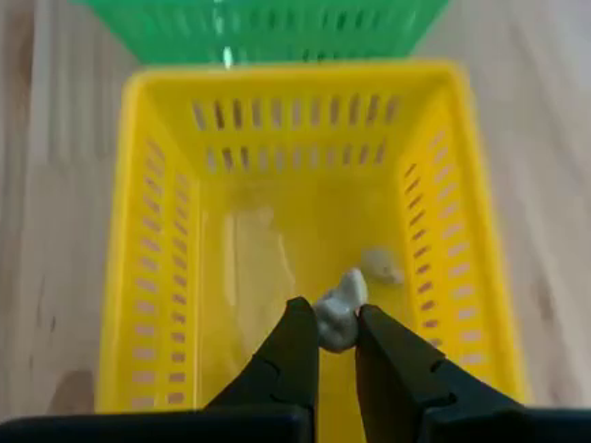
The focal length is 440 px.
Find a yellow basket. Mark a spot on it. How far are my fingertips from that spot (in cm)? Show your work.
Where the fingertips would meet: at (347, 320), depth ≈ 10.9 cm
Yellow basket: at (300, 164), depth ≈ 18.6 cm
Forward = object depth − fingertip depth = 18.6 − 10.9 = 7.7 cm
Right of the fingertips ≈ -1.2 cm
Down from the fingertips ≈ -5.2 cm
Distance = √(forward² + right² + down²) = √(7.7² + (-1.2)² + (-5.2)²) = 9.4 cm
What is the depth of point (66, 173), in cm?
19.8
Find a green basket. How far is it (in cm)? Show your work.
Position in the image: (176, 32)
Edges: (115, 32), (422, 32)
Apparent span = 422 − 115 = 307 px
Physical span ≈ 12.5 cm
Depth = focal length × physical span / apparent span = 440 × 12.5 / 307 = 17.9 cm
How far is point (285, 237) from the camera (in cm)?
18.8
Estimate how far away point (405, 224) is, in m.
0.19
